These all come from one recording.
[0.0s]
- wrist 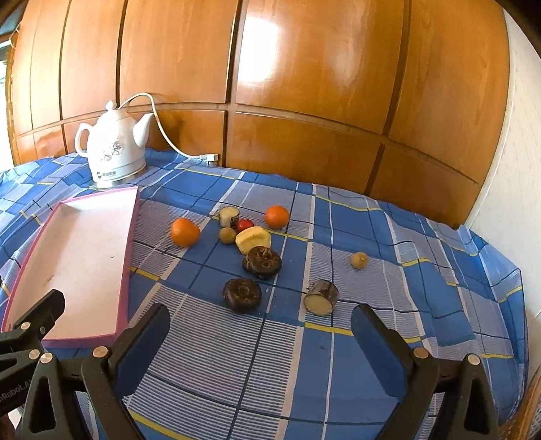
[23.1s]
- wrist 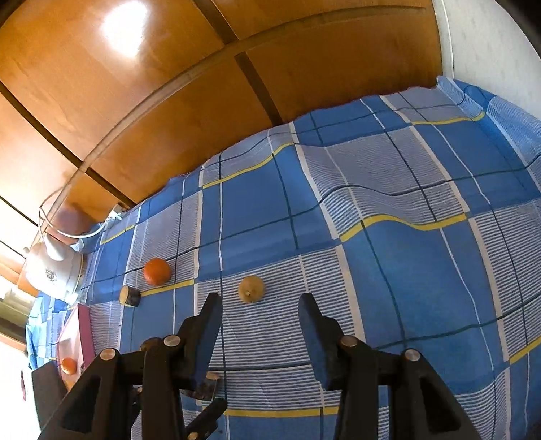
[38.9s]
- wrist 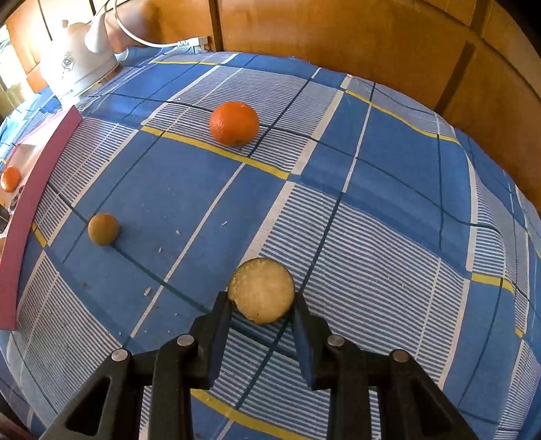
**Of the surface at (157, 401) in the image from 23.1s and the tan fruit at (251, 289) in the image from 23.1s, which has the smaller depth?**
the surface at (157, 401) in the image from 23.1s

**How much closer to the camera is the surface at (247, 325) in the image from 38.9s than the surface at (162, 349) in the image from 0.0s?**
5.4 cm

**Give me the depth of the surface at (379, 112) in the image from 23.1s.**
28.4 cm

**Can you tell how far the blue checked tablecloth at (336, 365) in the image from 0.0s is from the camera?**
18.1 cm

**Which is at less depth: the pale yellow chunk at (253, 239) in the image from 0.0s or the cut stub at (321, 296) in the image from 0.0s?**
the cut stub

